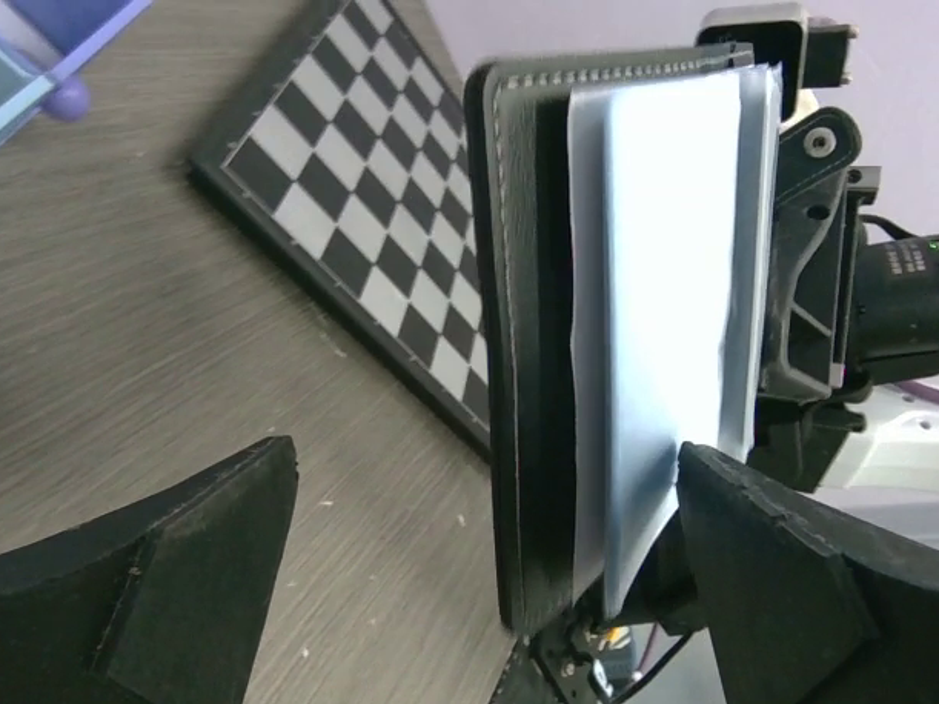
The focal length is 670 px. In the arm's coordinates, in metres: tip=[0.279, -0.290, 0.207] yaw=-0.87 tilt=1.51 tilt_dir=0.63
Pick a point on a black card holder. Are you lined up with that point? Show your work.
Black card holder: pixel (517, 91)
Spot straight below the gripper: (63, 596)
Gap right in the picture ≈ -0.061 m (measured in the arm's xy plane; from this camera angle, the point appears right of the landing spot)
Gap up in the picture ≈ 0.013 m
Picture right, in the arm's axes = (cos(yaw), sin(yaw)) = (cos(-0.87), sin(-0.87)) = (0.645, -0.764)
Picture up, in the arm's axes = (-sin(yaw), cos(yaw)) = (0.764, 0.645)
Move = gap right * picture right + gap up * picture up = -0.061 * (0.645, -0.764) + 0.013 * (0.764, 0.645) = (-0.029, 0.055) m
Goal = tip + move = (0.279, -0.290) + (-0.029, 0.055) = (0.250, -0.235) m
Length of the move = sqrt((-0.029)^2 + 0.055^2) = 0.062 m
Lined up (within 0.02 m)? 0.062 >= 0.02, so no
